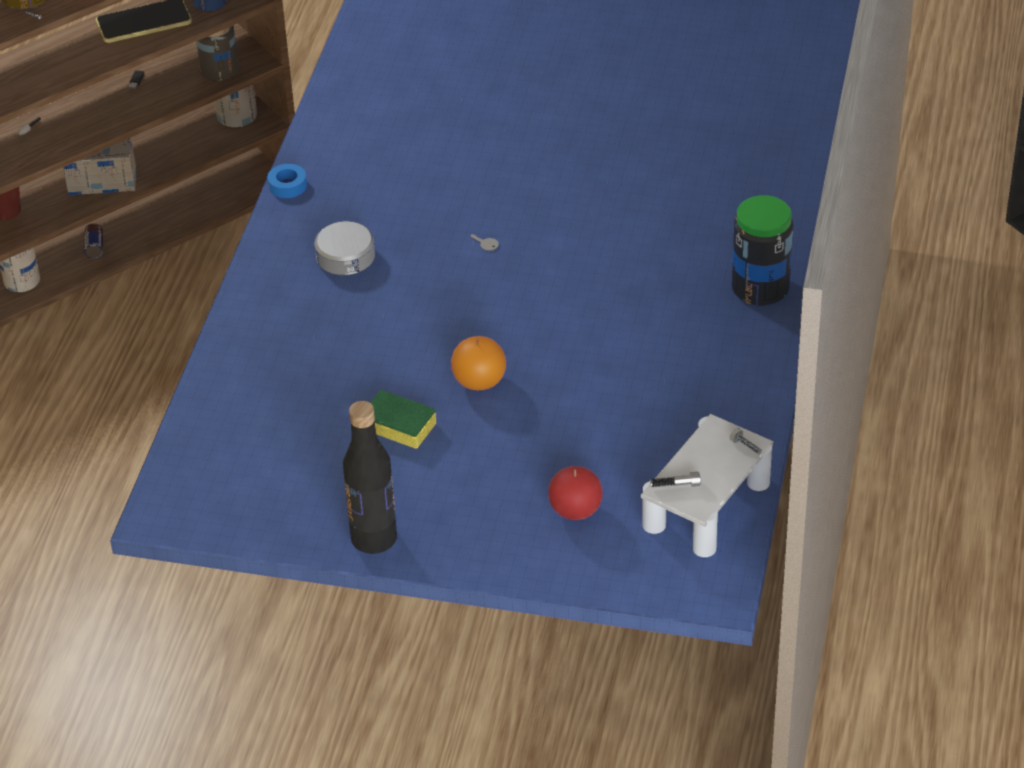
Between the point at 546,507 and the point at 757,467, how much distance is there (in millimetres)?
278

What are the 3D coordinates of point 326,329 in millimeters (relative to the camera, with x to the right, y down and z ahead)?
(-259, -76, 3632)

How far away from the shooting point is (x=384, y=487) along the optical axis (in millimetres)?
3255

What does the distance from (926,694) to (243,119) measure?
1.675m

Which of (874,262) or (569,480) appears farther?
(874,262)

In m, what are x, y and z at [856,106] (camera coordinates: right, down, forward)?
(0.399, -0.322, 3.013)

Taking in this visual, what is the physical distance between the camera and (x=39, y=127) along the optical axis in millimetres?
4570

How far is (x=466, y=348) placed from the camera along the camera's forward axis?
349.9 centimetres

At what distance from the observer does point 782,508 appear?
168.11 inches

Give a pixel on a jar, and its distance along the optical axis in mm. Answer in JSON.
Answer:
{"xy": [762, 250], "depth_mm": 3562}

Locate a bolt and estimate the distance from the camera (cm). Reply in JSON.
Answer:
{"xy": [739, 437], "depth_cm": 334.5}

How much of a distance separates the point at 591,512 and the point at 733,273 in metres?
0.484

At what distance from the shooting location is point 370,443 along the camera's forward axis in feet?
10.533

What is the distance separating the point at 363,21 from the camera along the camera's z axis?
414.4 cm

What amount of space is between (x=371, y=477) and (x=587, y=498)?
0.939ft

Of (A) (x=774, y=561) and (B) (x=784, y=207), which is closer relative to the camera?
(B) (x=784, y=207)

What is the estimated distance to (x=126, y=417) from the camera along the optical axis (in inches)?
175.84

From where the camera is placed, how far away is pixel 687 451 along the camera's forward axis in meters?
3.347

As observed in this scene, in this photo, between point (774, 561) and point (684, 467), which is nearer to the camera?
point (684, 467)
